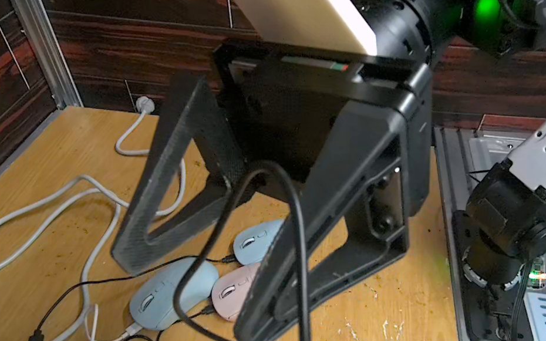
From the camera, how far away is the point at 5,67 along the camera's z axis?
71.0 centimetres

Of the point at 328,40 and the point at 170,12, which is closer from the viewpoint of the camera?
the point at 328,40

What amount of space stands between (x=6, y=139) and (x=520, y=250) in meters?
0.79

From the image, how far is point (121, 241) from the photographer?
0.15 metres

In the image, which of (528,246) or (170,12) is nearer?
(528,246)

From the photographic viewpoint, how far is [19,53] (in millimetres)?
741

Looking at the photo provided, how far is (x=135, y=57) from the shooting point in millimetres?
763

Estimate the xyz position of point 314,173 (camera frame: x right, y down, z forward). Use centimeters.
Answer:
(1.5, 0.2, 13.8)

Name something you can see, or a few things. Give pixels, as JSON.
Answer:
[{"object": "pale blue wireless mouse", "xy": [163, 301]}, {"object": "black cable", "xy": [303, 296]}]

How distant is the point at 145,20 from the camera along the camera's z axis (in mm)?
718

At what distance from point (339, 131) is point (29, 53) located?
784mm

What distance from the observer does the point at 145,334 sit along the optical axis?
445 millimetres

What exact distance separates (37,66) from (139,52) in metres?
0.20

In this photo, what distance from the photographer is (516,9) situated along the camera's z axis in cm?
19.2

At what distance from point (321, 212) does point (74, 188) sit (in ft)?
1.94

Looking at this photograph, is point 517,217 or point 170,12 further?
point 170,12

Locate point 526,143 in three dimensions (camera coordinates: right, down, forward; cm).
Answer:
(26.7, -2.5, 40.5)

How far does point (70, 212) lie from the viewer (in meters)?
0.59
